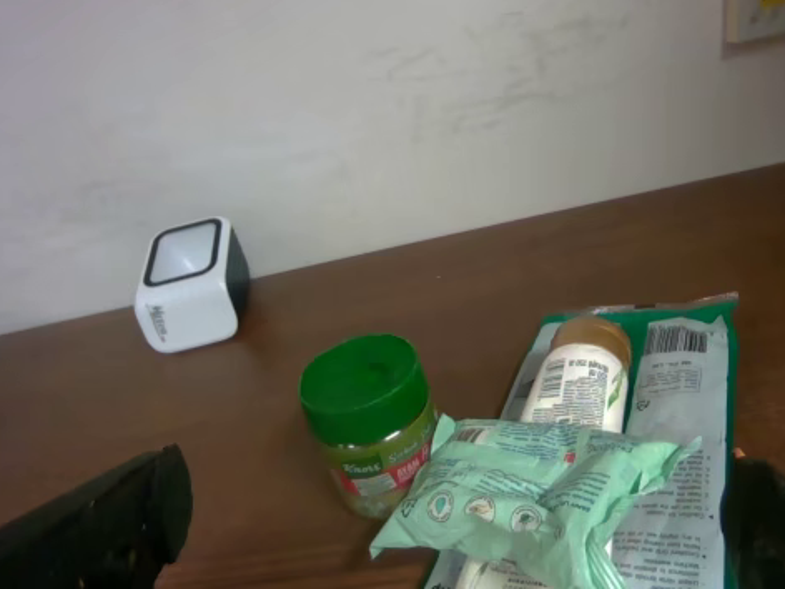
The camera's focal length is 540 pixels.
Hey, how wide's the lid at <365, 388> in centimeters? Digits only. 6.1
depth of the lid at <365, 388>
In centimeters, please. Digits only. 26.9
